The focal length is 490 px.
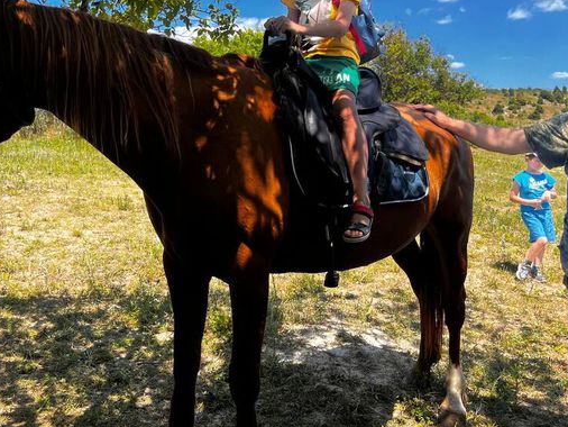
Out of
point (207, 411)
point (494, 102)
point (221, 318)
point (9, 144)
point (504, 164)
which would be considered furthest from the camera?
point (494, 102)

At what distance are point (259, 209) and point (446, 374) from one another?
8.14ft

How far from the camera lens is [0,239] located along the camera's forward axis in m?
6.95

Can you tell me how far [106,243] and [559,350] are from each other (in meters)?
5.74

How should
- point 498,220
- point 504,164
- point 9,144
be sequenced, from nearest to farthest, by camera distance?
point 498,220
point 9,144
point 504,164

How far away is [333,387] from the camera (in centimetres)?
378

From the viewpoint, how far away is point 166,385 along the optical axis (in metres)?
3.73

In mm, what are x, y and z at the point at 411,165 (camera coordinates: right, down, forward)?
(748, -285, 2943)

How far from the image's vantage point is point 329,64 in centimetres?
271

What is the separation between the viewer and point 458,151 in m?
3.69

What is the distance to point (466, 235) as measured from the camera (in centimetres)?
374

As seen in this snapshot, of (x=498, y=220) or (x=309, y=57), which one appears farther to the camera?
(x=498, y=220)

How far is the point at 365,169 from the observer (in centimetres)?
258

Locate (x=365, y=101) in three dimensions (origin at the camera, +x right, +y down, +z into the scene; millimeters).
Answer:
(488, -675, 2966)

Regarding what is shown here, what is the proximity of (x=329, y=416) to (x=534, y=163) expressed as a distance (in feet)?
16.8

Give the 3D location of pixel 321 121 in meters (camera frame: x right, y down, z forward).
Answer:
(0.19, -0.46, 2.45)

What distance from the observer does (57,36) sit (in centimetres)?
186

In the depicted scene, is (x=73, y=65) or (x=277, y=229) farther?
(x=277, y=229)

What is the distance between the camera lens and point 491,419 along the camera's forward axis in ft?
11.5

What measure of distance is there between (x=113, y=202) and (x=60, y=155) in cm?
609

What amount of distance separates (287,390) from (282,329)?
1.04 m

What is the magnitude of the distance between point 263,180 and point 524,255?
665 cm

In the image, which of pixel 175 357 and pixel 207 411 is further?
pixel 207 411
